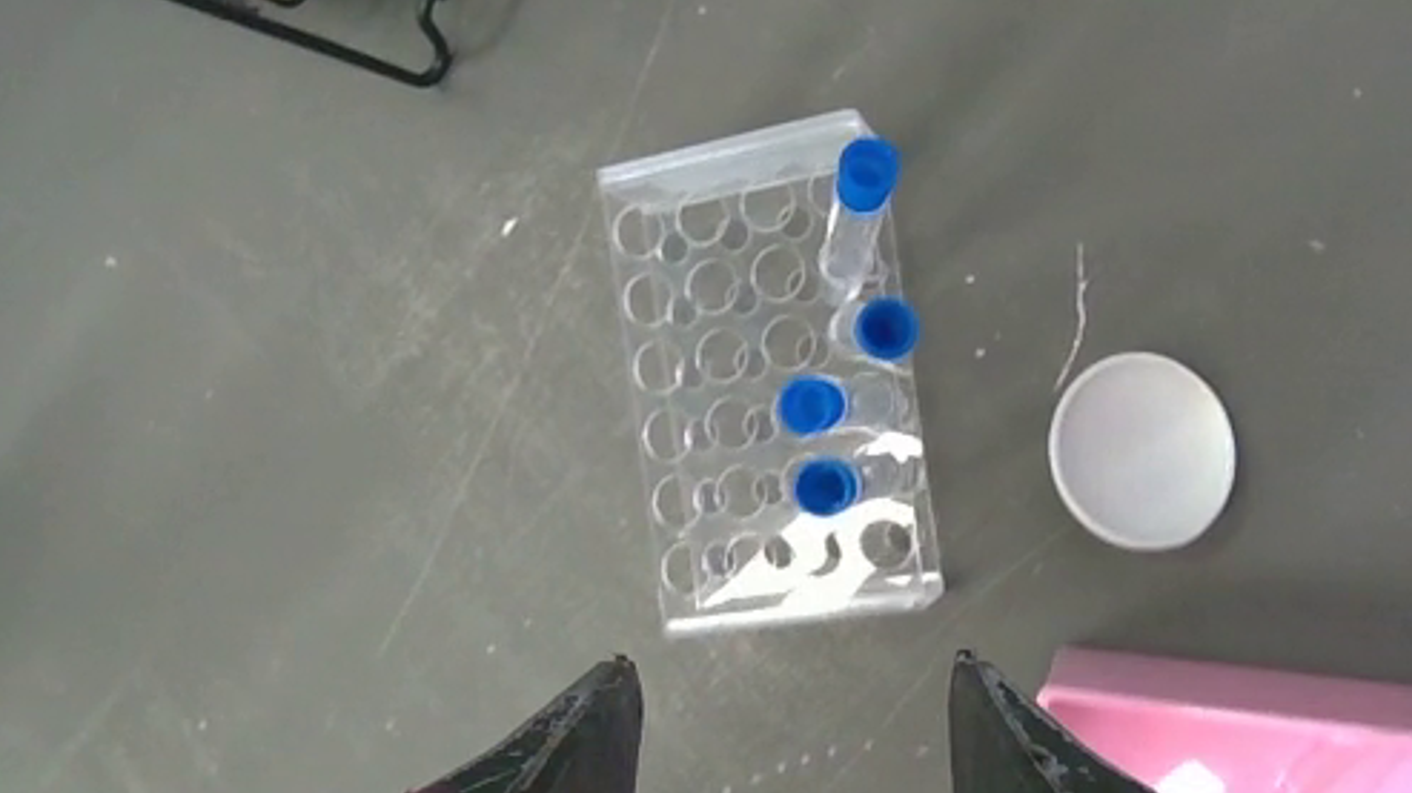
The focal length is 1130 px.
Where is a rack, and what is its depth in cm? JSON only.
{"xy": [734, 413], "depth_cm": 30.7}
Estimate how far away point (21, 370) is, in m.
0.411
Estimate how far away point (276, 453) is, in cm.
38.4
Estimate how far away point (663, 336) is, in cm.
31.1
